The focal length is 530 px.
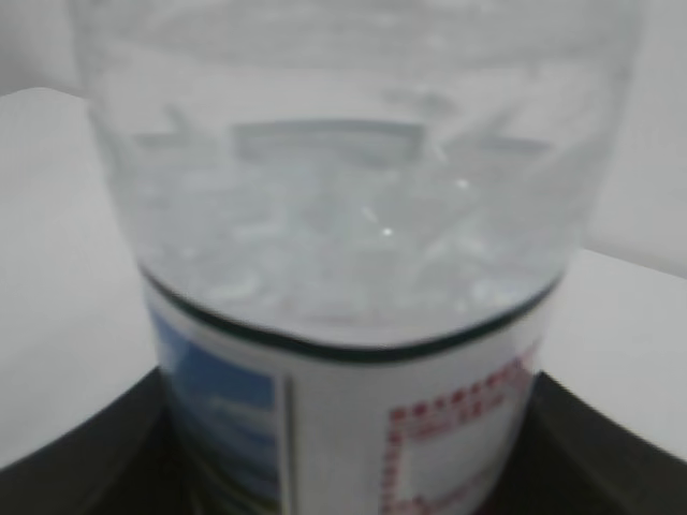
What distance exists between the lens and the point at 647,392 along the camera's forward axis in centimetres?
35.1

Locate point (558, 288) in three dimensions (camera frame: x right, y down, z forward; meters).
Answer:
(0.170, 0.040, 0.424)

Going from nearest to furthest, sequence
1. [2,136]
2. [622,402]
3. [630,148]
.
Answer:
[622,402], [630,148], [2,136]

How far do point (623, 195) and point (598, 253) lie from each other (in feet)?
0.19

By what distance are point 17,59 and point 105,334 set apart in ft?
1.96

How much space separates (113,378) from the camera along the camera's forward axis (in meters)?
0.37

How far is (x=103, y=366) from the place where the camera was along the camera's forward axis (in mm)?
380

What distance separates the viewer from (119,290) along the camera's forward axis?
0.45 meters

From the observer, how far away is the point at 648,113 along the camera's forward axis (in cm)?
41.1

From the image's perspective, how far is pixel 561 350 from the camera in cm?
38.0

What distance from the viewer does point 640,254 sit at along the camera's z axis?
46.4cm

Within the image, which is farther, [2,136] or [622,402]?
[2,136]

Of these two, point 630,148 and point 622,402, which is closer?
point 622,402

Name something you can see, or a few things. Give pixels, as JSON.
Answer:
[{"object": "bottle", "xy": [355, 407]}]

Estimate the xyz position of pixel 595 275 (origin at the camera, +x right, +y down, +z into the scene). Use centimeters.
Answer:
(21.1, 3.1, 45.0)

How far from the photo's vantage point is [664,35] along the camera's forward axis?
37.9 centimetres

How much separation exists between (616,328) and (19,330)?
457 mm

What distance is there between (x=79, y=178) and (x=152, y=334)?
30.4cm
